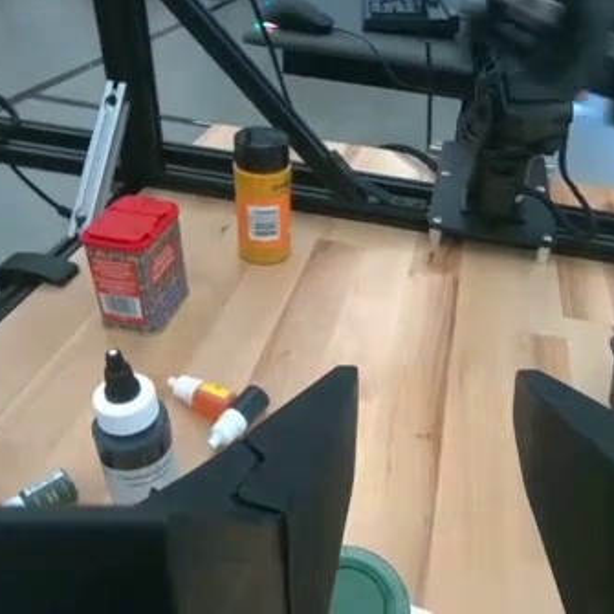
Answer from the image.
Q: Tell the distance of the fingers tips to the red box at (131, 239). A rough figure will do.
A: 35 centimetres in a straight line.
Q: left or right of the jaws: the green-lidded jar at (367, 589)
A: I'm going with left.
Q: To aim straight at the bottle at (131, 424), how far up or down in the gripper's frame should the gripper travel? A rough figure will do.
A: Just 10 centimetres down.
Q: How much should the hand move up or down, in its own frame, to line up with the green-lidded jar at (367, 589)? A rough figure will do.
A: It's 11 centimetres down in the gripper's frame.
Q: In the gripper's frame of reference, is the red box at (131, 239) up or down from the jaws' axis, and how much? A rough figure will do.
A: Move the gripper 5 centimetres down.
